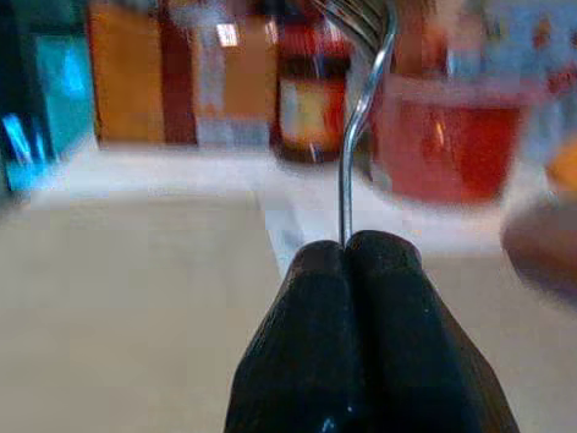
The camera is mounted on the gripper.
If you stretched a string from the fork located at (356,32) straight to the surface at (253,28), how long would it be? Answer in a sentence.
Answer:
Going straight from the fork located at (356,32) to the surface at (253,28) covers 30.7 cm.
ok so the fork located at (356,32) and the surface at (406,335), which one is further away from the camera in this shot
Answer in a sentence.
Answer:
Of the pair the fork located at (356,32) and the surface at (406,335), the one farther out is the fork located at (356,32).
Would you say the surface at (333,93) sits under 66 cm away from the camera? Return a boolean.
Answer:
True
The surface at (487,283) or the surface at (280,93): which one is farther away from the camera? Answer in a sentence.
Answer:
Looking at the surface at (487,283) and the surface at (280,93), the one further back is the surface at (280,93).
